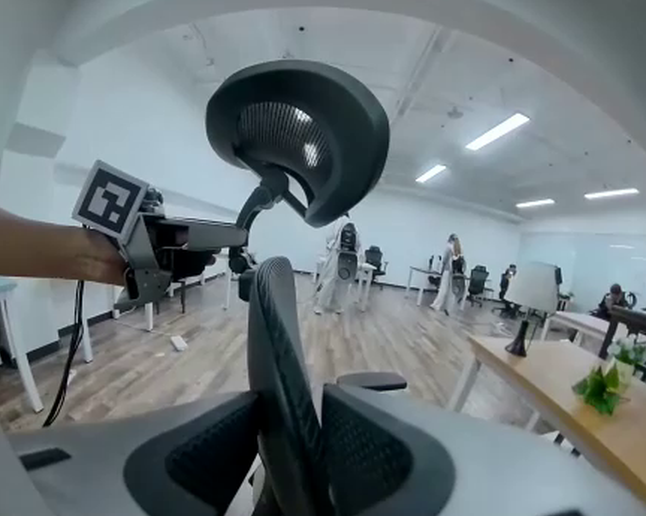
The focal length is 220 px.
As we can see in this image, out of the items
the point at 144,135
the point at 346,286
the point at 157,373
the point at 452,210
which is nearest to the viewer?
the point at 157,373

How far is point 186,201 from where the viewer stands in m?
2.717

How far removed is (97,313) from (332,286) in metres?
2.710

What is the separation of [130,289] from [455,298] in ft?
16.446

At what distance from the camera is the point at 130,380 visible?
100.0cm

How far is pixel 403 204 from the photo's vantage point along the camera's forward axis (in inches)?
220.53

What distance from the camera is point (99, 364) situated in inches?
39.60

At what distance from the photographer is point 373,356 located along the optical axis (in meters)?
2.050

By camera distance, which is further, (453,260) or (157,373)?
(453,260)

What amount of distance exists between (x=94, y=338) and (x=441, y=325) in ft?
14.271

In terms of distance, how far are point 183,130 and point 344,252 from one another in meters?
2.581

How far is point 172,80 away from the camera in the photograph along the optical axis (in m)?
1.842

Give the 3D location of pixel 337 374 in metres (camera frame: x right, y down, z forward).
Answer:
(0.129, 0.929, 1.666)

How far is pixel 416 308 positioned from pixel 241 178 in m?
4.367

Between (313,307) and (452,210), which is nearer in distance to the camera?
(313,307)

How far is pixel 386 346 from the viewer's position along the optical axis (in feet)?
7.678

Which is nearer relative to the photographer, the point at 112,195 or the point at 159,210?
the point at 112,195

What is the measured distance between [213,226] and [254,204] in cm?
7.4

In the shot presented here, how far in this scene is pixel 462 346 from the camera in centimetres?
257.0

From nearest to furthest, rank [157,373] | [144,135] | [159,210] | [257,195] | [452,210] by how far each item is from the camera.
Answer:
[159,210], [257,195], [157,373], [144,135], [452,210]

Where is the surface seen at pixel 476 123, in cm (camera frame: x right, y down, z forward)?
(259.2, -225.3, 316.8)

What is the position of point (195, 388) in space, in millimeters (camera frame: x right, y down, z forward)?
(-800, 828, 1152)

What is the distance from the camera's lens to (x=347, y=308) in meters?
3.519
